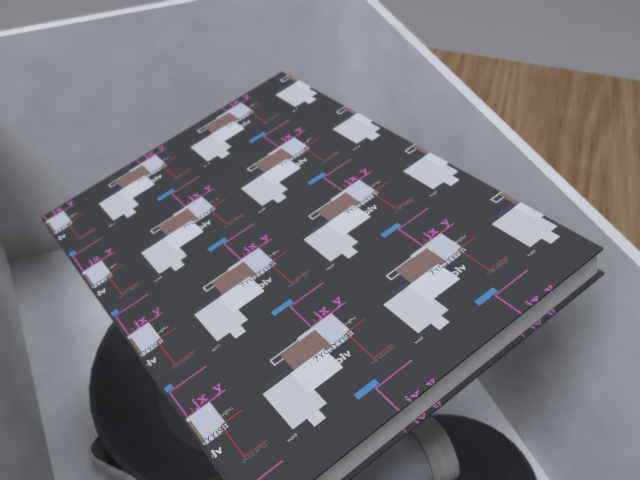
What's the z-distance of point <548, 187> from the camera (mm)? 352
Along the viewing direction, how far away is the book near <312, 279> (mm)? 309
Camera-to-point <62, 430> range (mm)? 443
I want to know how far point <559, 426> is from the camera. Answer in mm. 400
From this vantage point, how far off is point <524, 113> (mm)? 686
